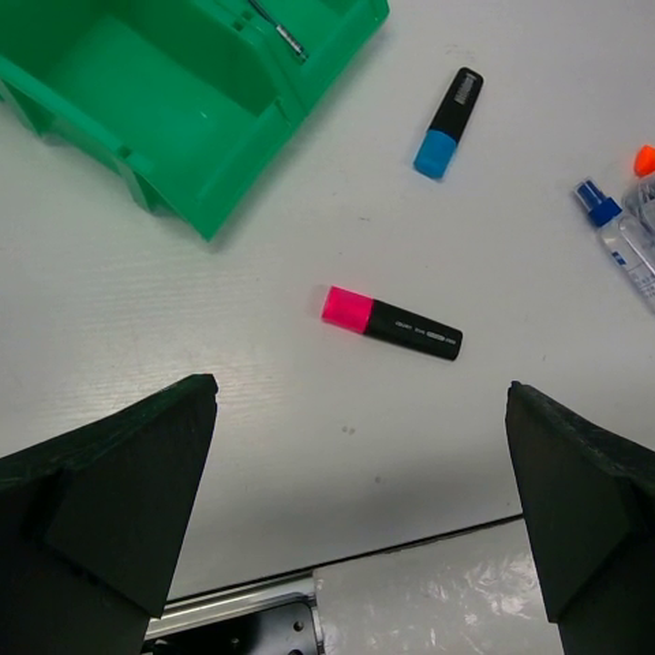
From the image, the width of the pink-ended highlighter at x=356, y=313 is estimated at 25 millimetres.
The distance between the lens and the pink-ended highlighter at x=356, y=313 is 381 millimetres.
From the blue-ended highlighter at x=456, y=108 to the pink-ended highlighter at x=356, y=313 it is 194 millimetres.
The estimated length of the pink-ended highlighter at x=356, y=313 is 103 millimetres.
